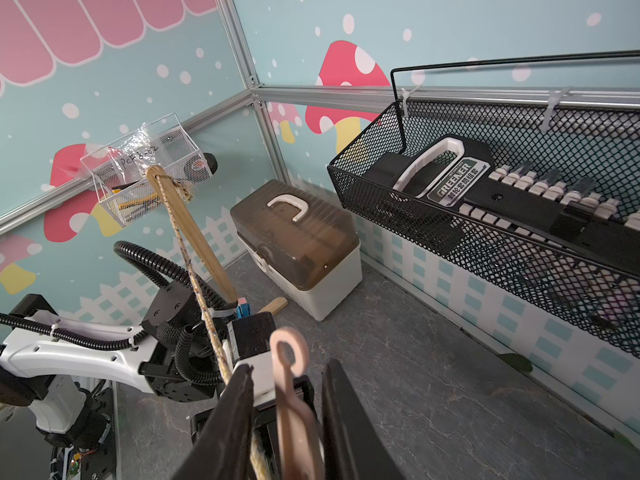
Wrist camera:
quick check: the white clip near x=555, y=95 left or right of the tool tip
Answer in a sentence.
To line up with the white clip near x=555, y=95, the gripper must shift right.
How far to go forward till I'm level with the white clip near x=555, y=95? A rough figure will do. Answer in a sentence.
In the pointing direction, the distance still to close between the jaws and the white clip near x=555, y=95 is 23 centimeters.
Give the up/down error between the gripper's forward axis and the white clip near x=555, y=95, measured in the wrist camera view. A rough figure will do. Answer in a sentence.
The vertical component of the white clip near x=555, y=95's offset from the gripper axis, in the wrist image, is 8 centimeters up.
